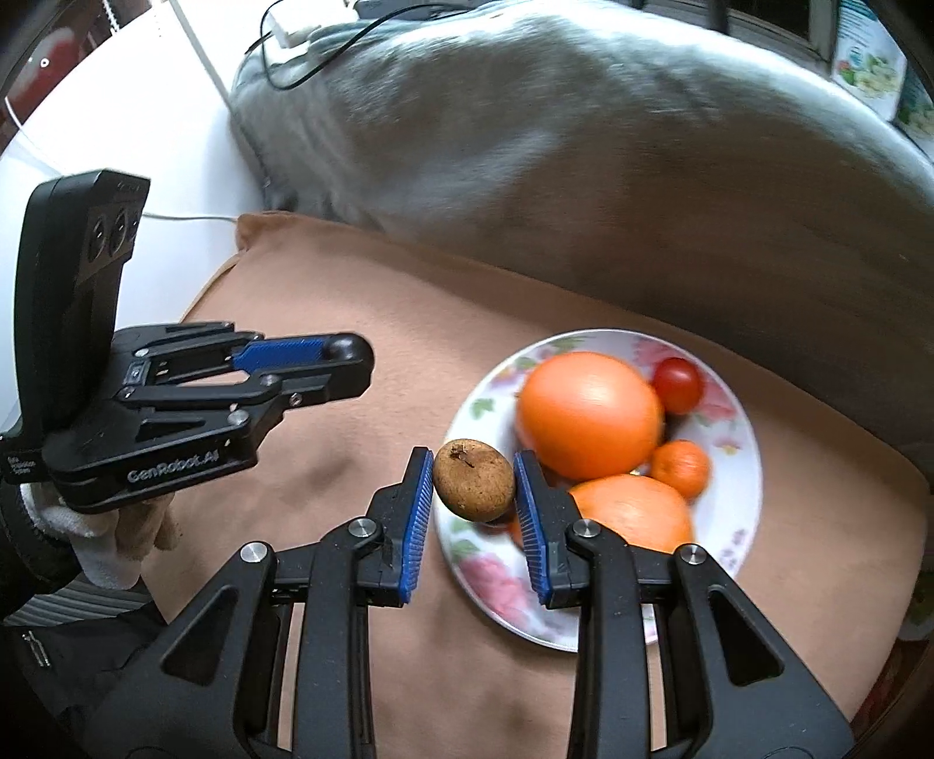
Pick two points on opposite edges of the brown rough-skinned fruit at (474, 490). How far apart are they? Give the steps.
Real size ≈ 2.7 cm
Edge pixels: (474, 439), (474, 522)
Size in the image = 522 − 439 = 83 px
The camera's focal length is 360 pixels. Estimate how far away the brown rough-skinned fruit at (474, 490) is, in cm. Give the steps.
Depth = focal length × real size ÷ size in the image = 360 × 2.7 ÷ 83 = 11.7 cm
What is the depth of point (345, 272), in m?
0.324
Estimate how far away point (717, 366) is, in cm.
19.2
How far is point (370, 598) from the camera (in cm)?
6.6
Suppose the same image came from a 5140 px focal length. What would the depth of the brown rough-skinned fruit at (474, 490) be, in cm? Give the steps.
Depth = focal length × real size ÷ size in the image = 5140 × 2.7 ÷ 83 = 167.2 cm
